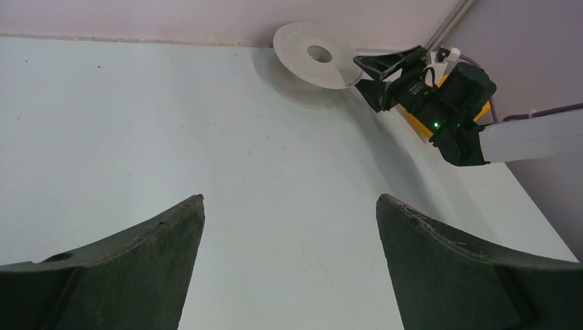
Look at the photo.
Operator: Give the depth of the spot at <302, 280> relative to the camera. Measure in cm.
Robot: ~41.9 centimetres
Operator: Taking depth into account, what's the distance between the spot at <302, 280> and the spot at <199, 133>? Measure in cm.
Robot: ~28.9 centimetres
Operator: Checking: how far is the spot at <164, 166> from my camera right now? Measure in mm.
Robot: ~449 millimetres
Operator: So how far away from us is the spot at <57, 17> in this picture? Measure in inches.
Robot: ~19.7 inches
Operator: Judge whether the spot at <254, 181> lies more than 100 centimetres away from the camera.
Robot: nope
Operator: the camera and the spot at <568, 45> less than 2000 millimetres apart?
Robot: yep
